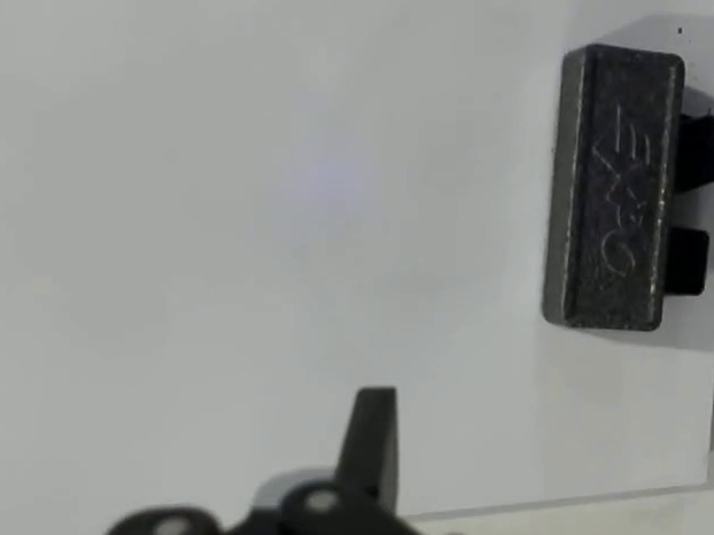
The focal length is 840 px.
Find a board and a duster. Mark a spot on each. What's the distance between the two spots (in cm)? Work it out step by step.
Board: pixel (180, 195), depth ≈ 33.3 cm
Duster: pixel (623, 188), depth ≈ 37.8 cm
Difference across the image ≈ 18.4 cm
Depth difference = 37.8 - 33.3 = 4.5 cm
Distance = √(difference across the image² + depth difference²) = √(18.4² + 4.5²) = 18.9 cm
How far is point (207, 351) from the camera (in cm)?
34.5
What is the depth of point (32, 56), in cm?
30.4
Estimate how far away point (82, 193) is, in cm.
31.9
